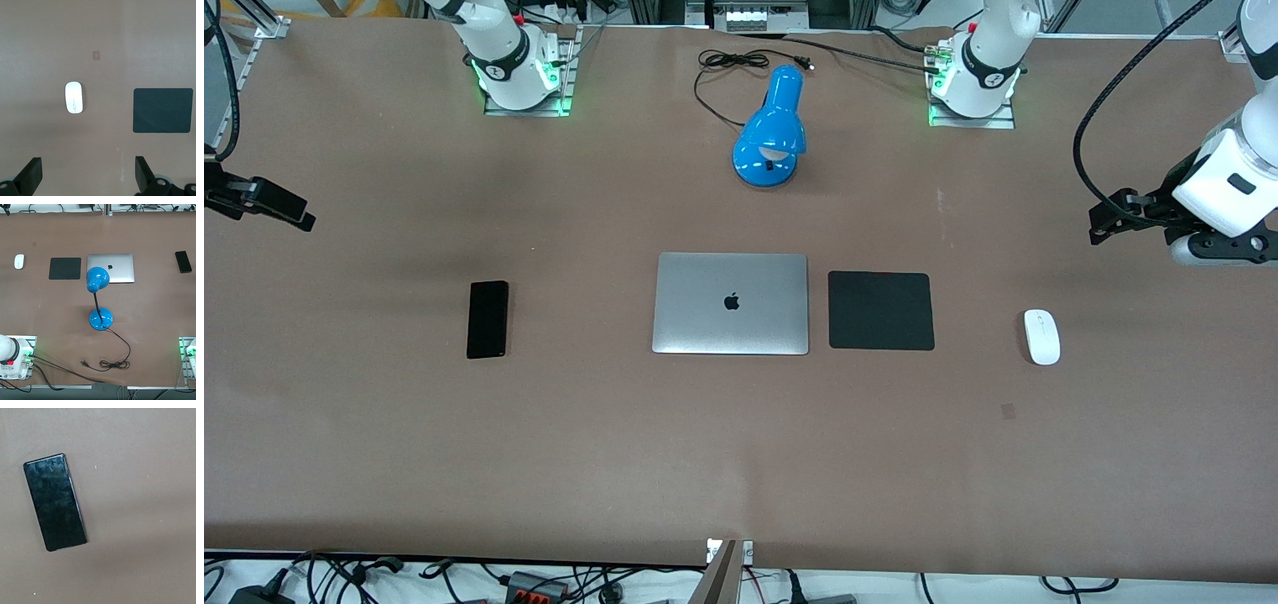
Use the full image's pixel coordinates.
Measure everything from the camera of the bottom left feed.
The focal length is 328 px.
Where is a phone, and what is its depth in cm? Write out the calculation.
Location: (55, 501)
Opposite edges: (43, 458), (67, 547)
Size in pixels = sqrt((67 - 43)^2 + (547 - 458)^2) = 92 px
Physical size ≈ 15.5 cm
Depth = focal length * physical size / size in pixels = 328 * 15.5 / 92 = 55.3 cm
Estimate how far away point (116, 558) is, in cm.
57.1
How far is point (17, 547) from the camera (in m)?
0.567
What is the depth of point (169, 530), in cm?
56.5
